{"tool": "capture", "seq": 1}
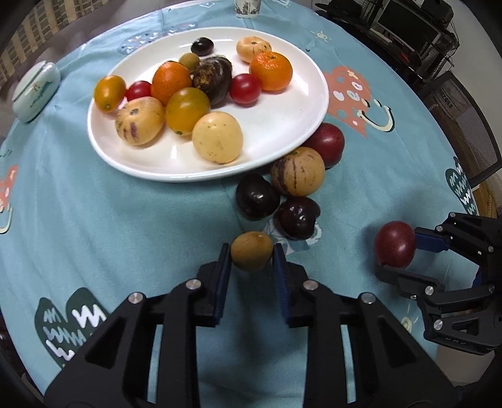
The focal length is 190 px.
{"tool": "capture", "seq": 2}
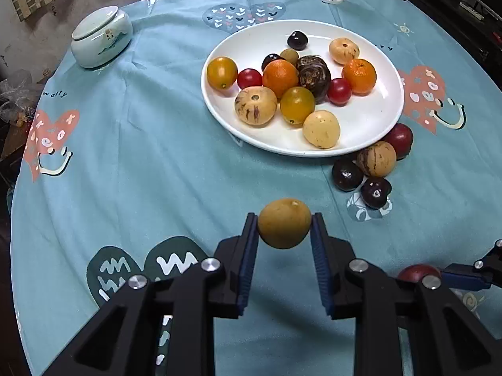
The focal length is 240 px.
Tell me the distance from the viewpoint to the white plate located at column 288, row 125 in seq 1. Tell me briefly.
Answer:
Estimated at 166 millimeters.
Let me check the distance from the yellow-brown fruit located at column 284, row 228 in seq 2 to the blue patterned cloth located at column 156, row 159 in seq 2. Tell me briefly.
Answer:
~203 millimeters
